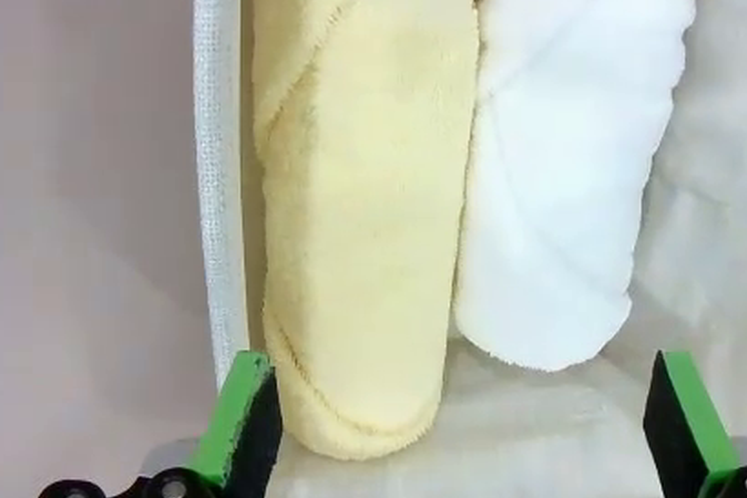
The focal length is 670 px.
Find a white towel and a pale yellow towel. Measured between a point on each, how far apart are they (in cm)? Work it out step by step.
White towel: pixel (573, 88), depth ~ 21.3 cm
Pale yellow towel: pixel (354, 234), depth ~ 22.3 cm
Offset in the image plane ~ 8.7 cm
Depth offset = 22.3 - 21.3 = 1.0 cm
Total distance = sqrt(offset in the image plane**2 + depth offset**2) = sqrt(8.7**2 + 1.0**2) = 8.8 cm
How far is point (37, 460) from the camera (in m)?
0.318
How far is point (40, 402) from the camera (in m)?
0.302
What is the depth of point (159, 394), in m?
0.318
